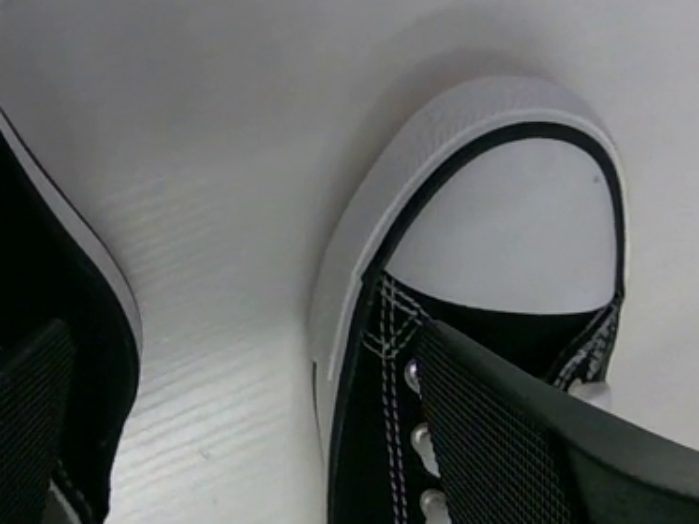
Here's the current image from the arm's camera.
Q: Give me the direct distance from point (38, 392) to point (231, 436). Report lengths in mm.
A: 105
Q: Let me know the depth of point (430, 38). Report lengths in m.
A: 0.207
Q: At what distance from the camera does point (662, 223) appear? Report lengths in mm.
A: 249
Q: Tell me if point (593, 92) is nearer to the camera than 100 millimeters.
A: no
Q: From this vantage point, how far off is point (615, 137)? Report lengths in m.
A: 0.234
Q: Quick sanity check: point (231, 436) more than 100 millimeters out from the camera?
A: yes
